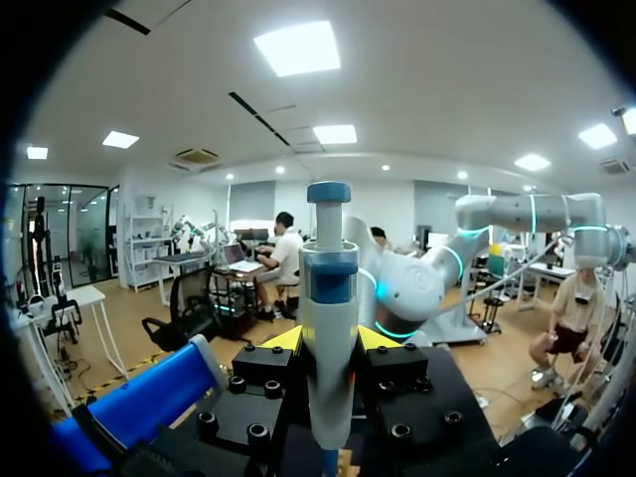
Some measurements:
**Not the pixel distance, the real one: how far is the surface at x=457, y=112 from the surface at x=495, y=182 (m)?**
3.33

**From where this photo was taken, how far away is the surface at x=457, y=112 (m)?**
1.80

**Say the depth of the surface at x=275, y=88. I need it in m.**
1.68

**From the camera, how far is the surface at x=253, y=320 (m)?**
2.47

**Which sits in front relative to the camera, the surface at x=400, y=223 or the surface at x=245, y=307?**
surface at x=245, y=307

